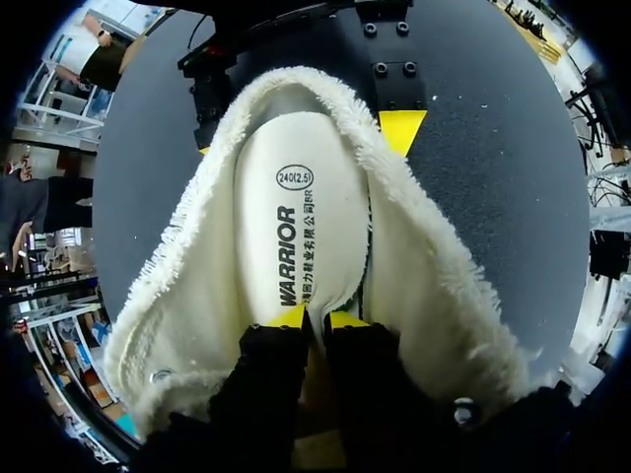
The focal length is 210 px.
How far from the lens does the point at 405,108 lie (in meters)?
0.069

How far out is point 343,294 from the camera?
0.321ft

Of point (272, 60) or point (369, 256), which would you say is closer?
point (369, 256)

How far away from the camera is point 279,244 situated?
3.74 inches

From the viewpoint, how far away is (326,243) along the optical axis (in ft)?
0.310

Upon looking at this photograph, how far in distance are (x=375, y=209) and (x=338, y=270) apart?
0.033m

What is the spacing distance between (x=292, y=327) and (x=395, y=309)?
42mm

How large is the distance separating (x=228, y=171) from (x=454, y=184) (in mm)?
116

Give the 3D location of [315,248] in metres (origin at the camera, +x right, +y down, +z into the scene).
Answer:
(-0.001, 0.008, 0.095)

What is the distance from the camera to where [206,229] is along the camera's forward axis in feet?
0.229

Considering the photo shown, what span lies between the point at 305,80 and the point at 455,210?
0.328 ft

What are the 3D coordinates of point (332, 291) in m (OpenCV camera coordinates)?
(0.007, 0.029, 0.098)

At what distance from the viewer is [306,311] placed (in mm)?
96

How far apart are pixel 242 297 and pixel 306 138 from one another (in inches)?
3.23

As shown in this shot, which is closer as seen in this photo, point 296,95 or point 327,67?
point 296,95

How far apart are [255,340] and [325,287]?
0.043m

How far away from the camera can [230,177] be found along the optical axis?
0.086 m

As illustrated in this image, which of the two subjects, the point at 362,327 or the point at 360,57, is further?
the point at 360,57

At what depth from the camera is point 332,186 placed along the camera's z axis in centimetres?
9.1

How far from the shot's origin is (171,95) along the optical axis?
141 mm

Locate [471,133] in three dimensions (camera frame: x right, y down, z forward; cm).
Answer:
(9.4, -6.0, 9.1)
